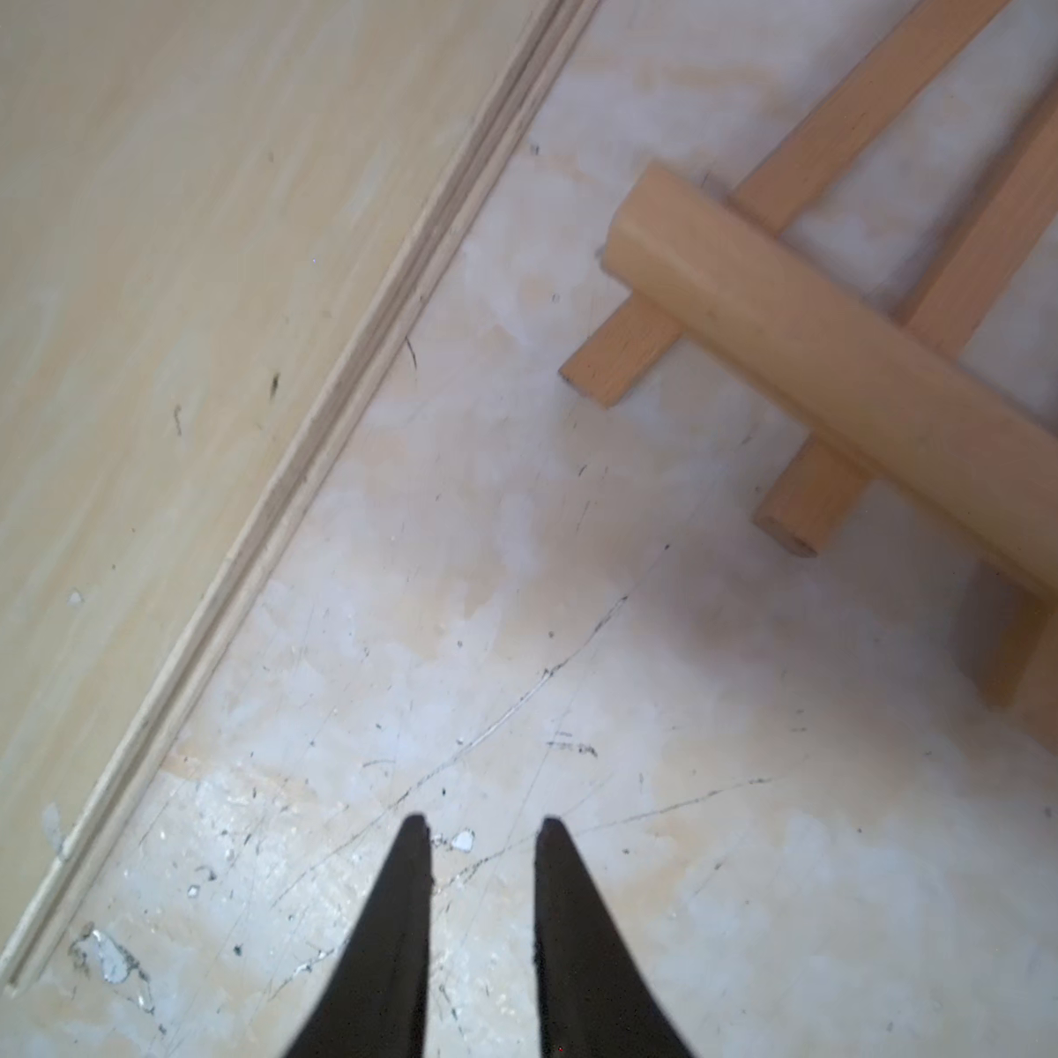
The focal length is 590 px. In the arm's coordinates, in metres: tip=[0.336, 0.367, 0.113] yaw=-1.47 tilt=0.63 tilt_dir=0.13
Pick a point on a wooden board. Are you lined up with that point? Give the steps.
Wooden board: pixel (848, 372)
Spot straight below the gripper: (479, 742)
Error right in the picture ≈ 0.097 m
Error up in the picture ≈ 0.097 m
Picture right, in the arm's axes = (cos(yaw), sin(yaw)) = (cos(-1.47), sin(-1.47)) = (0.101, -0.995)
Picture up, in the arm's axes = (-sin(yaw), cos(yaw)) = (0.995, 0.101)
Move = error right * picture right + error up * picture up = 0.097 * (0.101, -0.995) + 0.097 * (0.995, 0.101) = (0.106, -0.087) m
New position = tip + move = (0.336, 0.367) + (0.106, -0.087) = (0.442, 0.280) m
Length of the move = sqrt(0.106^2 + (-0.087)^2) = 0.137 m
Lined up (within 0.02 m)? 0.137 >= 0.02, so no
